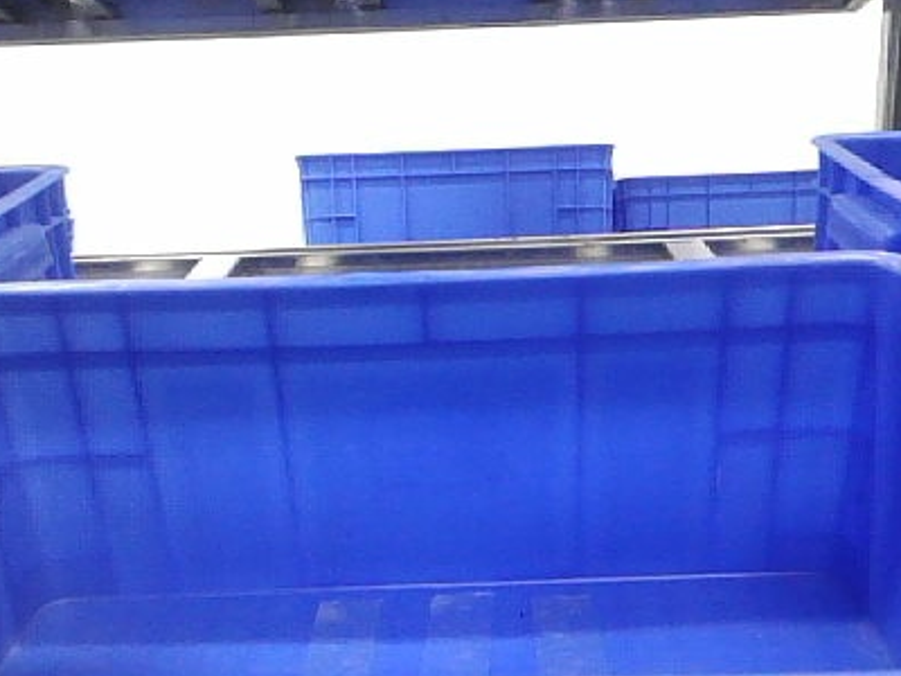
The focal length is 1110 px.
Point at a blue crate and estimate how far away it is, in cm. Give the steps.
Pixel: (541, 188)
Opposite edges: (302, 200), (610, 188)
Apparent span = sqrt((610 - 302)^2 + (200 - 188)^2) = 308 px
Physical span ≈ 42.5 cm
Distance = focal length * physical span / apparent span = 1110 * 42.5 / 308 = 153.2 cm
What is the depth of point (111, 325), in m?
0.50
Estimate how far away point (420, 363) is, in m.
0.50
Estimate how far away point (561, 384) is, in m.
0.51
